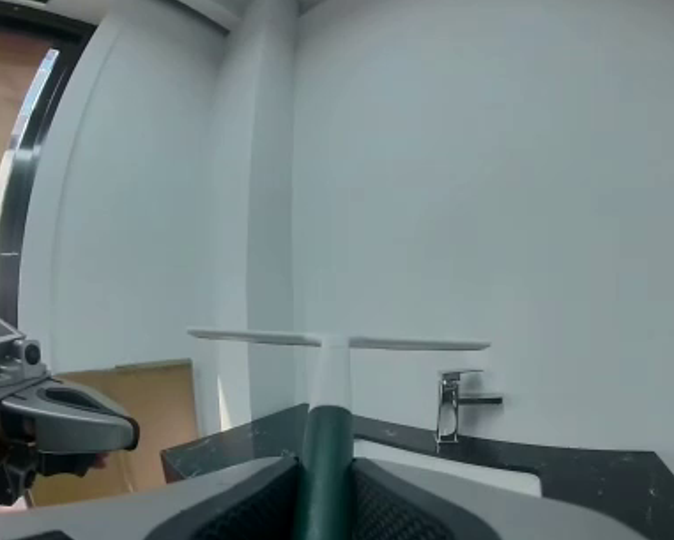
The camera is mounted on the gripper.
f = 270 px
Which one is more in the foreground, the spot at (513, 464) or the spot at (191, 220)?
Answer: spot at (513, 464)
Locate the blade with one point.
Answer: (337, 340)
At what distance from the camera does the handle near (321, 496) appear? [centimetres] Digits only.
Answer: 7.8
